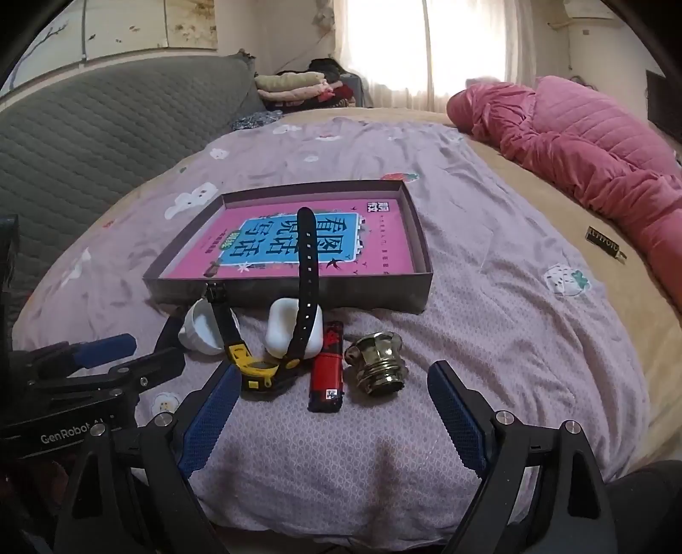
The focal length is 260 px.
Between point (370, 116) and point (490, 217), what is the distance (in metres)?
1.080

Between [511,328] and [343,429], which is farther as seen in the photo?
[511,328]

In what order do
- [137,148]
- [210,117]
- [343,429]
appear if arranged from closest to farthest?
1. [343,429]
2. [137,148]
3. [210,117]

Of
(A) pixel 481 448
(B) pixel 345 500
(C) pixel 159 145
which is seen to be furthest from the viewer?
(C) pixel 159 145

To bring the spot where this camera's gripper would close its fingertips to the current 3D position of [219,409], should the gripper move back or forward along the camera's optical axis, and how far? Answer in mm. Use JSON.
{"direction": "back", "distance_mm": 43}

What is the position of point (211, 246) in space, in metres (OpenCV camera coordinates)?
(-0.169, -0.061, 0.326)

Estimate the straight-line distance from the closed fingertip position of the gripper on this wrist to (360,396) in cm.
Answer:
6.1

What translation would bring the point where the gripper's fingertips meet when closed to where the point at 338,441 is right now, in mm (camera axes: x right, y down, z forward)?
(0, 59, 20)

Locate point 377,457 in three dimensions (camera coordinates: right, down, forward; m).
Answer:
(0.026, 0.102, 0.139)

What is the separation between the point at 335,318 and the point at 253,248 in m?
0.150

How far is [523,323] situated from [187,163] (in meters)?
0.977

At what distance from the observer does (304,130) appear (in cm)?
81.1

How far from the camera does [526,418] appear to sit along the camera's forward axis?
0.141 m

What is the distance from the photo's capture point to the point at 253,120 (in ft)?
4.041

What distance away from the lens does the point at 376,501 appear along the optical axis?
0.123 metres

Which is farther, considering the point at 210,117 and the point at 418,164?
the point at 210,117

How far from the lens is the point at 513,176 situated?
501 mm

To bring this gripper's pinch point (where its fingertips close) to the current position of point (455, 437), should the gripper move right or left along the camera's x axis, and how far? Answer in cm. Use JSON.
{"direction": "right", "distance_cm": 4.3}

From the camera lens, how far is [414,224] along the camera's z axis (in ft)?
0.937

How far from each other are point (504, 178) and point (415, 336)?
20.86 inches

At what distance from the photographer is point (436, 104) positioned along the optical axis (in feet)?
6.681

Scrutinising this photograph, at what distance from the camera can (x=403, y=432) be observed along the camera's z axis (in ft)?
0.494

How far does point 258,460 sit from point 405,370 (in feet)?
0.385

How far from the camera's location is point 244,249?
31.1 cm

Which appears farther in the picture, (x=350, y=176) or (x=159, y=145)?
(x=159, y=145)

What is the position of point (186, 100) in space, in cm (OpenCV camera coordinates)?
(-70.0, -89.6, 83.7)

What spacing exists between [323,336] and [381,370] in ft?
0.206
